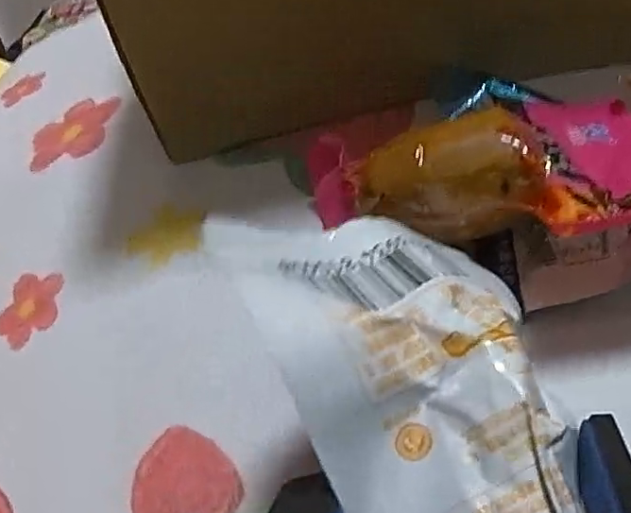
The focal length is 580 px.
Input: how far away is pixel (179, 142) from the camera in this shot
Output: around 0.221 metres
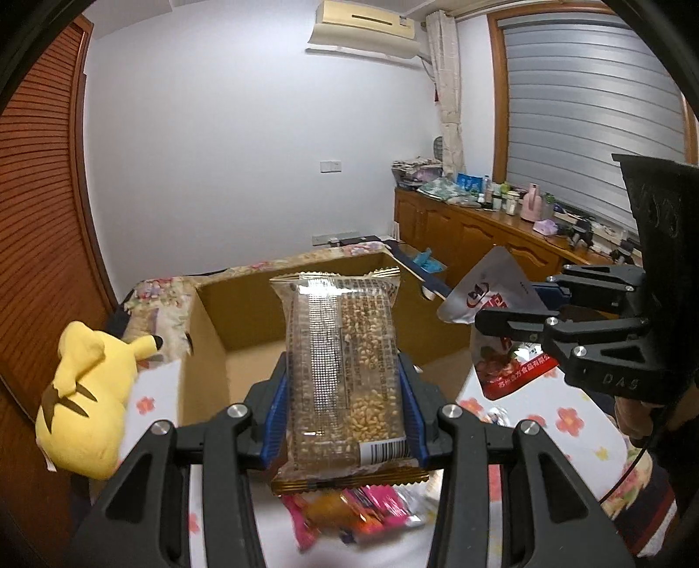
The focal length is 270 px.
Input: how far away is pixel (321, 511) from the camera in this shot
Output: around 0.176 metres
